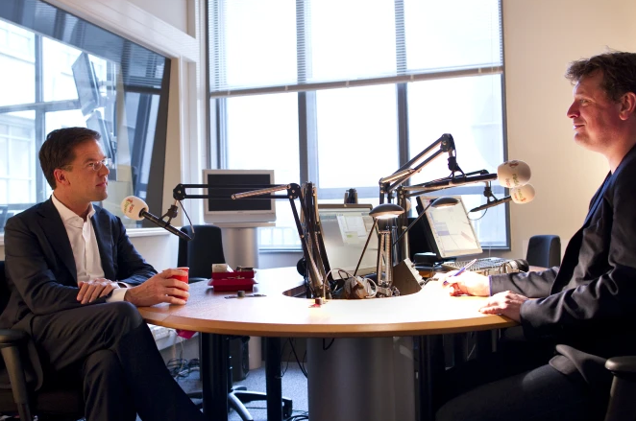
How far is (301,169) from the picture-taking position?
4.66 meters

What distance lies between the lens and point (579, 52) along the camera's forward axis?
4118 mm

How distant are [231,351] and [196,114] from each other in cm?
201

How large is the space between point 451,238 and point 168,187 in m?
2.38

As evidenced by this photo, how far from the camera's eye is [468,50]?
433cm

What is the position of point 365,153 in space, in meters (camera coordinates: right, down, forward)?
(0.38, -0.46, 4.57)

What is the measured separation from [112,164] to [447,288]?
2631mm

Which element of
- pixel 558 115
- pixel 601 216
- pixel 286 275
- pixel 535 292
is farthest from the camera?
pixel 558 115

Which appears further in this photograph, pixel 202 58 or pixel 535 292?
pixel 202 58

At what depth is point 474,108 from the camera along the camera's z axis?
434 centimetres

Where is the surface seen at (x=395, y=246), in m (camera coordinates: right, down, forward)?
(0.32, 0.15, 2.36)

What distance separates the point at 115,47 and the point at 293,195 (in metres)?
2.52

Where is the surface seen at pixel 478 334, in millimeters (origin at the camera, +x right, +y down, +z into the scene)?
(596, 460, 2116)

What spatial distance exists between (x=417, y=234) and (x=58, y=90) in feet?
7.28

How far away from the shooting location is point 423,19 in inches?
174

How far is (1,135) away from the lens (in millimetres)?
2779

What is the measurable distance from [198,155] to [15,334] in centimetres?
314

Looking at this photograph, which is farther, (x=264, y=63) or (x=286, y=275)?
(x=264, y=63)

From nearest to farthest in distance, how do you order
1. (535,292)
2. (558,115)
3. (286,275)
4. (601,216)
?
(601,216)
(535,292)
(286,275)
(558,115)

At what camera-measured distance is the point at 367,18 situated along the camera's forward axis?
454 centimetres

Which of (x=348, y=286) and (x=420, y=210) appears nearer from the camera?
(x=348, y=286)

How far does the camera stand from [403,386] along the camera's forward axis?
268cm

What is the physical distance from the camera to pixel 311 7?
4.66 metres
